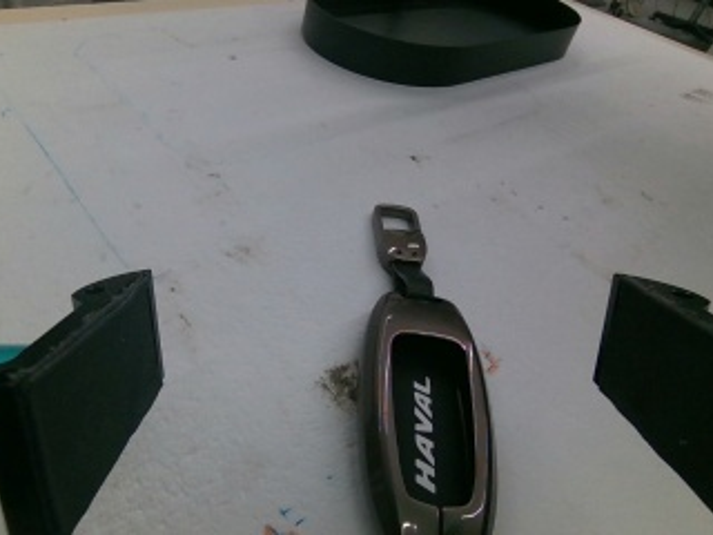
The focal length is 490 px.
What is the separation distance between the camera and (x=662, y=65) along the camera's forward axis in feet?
1.715

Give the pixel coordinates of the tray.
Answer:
(437,43)

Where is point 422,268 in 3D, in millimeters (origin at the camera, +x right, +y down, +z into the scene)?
(29, 1, 220)

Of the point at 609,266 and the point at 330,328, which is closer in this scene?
the point at 330,328

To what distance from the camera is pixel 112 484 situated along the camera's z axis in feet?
0.429

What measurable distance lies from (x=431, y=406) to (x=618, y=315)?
0.078 metres

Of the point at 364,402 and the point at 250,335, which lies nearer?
the point at 364,402

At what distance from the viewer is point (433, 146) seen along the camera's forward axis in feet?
0.989

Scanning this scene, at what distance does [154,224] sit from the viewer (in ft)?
0.676

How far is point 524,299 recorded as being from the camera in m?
0.219

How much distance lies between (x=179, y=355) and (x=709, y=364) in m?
0.146

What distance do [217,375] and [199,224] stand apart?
0.257 ft

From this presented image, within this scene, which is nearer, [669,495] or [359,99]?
[669,495]

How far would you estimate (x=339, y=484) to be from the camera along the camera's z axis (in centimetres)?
14.4

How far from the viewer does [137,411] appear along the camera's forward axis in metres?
0.082

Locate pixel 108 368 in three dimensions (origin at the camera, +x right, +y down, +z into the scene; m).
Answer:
(-0.038, 0.016, 0.072)

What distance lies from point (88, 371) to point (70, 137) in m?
0.218

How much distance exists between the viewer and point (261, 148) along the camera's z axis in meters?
0.264

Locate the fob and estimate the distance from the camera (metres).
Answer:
[393, 357], 0.163 metres
